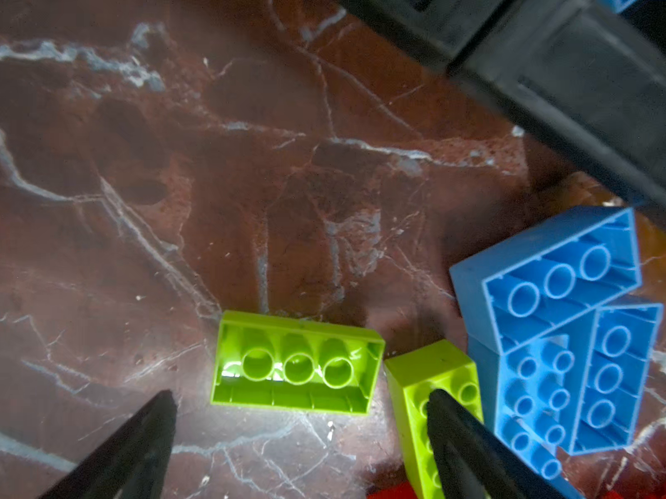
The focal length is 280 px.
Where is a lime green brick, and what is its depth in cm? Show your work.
Position in the image: (293, 364)
Opposite edges: (216, 356), (377, 376)
Size in the image = sqrt((377 - 216)^2 + (376 - 356)^2) = 162 px
Physical size ≈ 6.4 cm
Depth = focal length * physical size / size in the image = 280 * 6.4 / 162 = 11.1 cm
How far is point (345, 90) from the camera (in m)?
0.105
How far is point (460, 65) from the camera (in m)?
0.079
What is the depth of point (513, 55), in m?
0.074
